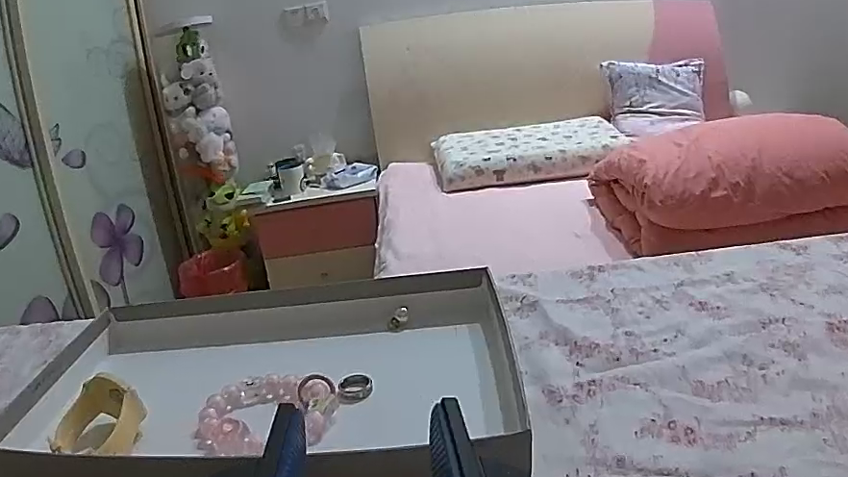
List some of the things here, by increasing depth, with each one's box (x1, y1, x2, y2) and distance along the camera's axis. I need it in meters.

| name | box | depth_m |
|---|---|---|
| pink bead bracelet | [194, 374, 339, 456] | 0.334 |
| silver ring | [337, 373, 373, 404] | 0.380 |
| white patterned pillow | [432, 116, 626, 191] | 1.824 |
| white patterned pillow | [601, 59, 705, 137] | 2.004 |
| wooden nightstand | [251, 181, 378, 289] | 2.106 |
| red trash bin | [178, 249, 248, 298] | 2.180 |

